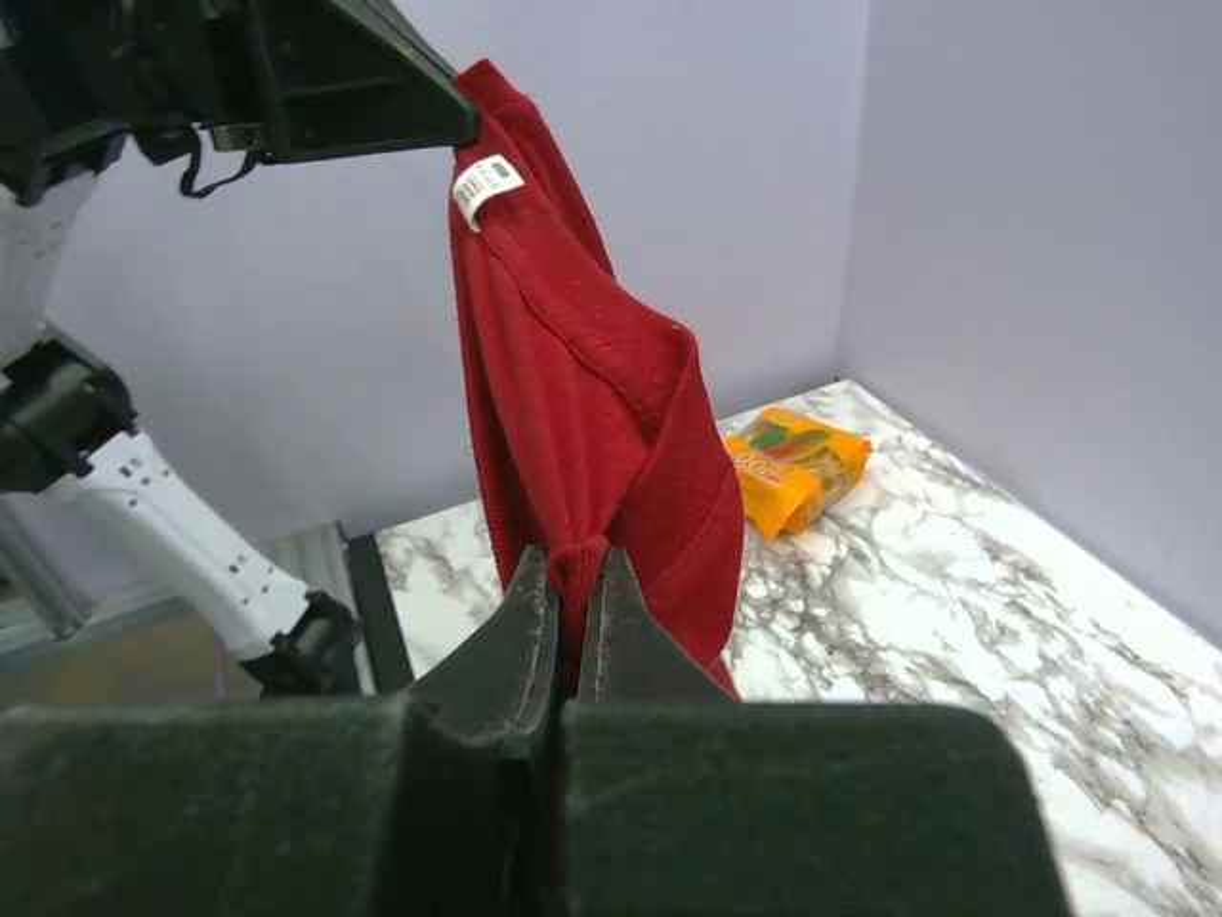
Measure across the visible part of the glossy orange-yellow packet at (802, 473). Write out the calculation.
Physical span ≈ 14.1 cm
Endpoints: (755, 419), (831, 505)
Span in the image = √((831 - 755)² + (505 - 419)²) = 115 px
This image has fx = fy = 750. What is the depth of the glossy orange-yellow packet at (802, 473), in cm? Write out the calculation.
Distance from the camera = focal length · physical span / span in the image = 750 · 14.1 / 115 = 92.0 cm
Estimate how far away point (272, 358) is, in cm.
78.4
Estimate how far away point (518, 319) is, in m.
0.188
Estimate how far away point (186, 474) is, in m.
0.814
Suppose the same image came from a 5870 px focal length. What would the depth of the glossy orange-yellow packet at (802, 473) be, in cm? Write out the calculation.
Distance from the camera = focal length · physical span / span in the image = 5870 · 14.1 / 115 = 719.7 cm
